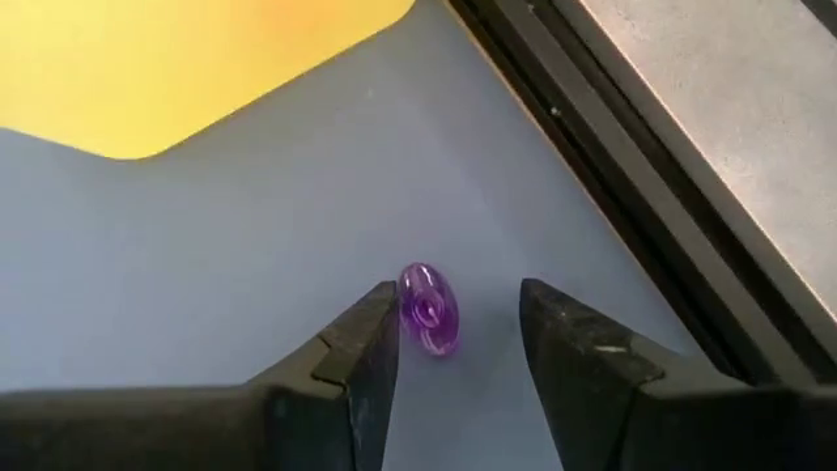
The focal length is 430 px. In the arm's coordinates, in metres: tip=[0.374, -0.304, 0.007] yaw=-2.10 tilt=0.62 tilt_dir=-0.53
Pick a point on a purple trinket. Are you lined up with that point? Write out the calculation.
Purple trinket: at (430, 310)
Spot straight below the gripper: (455, 308)
Offset right in the picture ≈ -0.007 m
Offset up in the picture ≈ 0.000 m
Picture right, in the arm's axes = (cos(yaw), sin(yaw)) = (cos(-2.10), sin(-2.10)) = (-0.505, -0.863)
Picture up, in the arm's axes = (-sin(yaw), cos(yaw)) = (0.863, -0.505)
Move = offset right × picture right + offset up × picture up = -0.007 × (-0.505, -0.863) + 0.000 × (0.863, -0.505) = (0.004, 0.006) m
Goal = tip + move = (0.374, -0.304) + (0.004, 0.006) = (0.378, -0.298) m
Distance to move = √(0.004² + 0.006²) = 0.007 m
Lined up (within 0.02 m)? 0.007 < 0.02, so yes
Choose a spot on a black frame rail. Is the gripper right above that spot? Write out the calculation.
Black frame rail: at (615, 196)
Spot straight below the gripper: (455, 308)
Offset right in the picture ≈ 0.044 m
Offset up in the picture ≈ 0.030 m
Picture right, in the arm's axes = (cos(yaw), sin(yaw)) = (cos(-2.10), sin(-2.10)) = (-0.505, -0.863)
Picture up, in the arm's axes = (-sin(yaw), cos(yaw)) = (0.863, -0.505)
Move = offset right × picture right + offset up × picture up = 0.044 × (-0.505, -0.863) + 0.030 × (0.863, -0.505) = (0.004, -0.053) m
Goal = tip + move = (0.374, -0.304) + (0.004, -0.053) = (0.378, -0.357) m
Distance to move = √(0.004² + (-0.053)²) = 0.053 m
Lined up (within 0.02 m)? 0.053 ≥ 0.02, so no
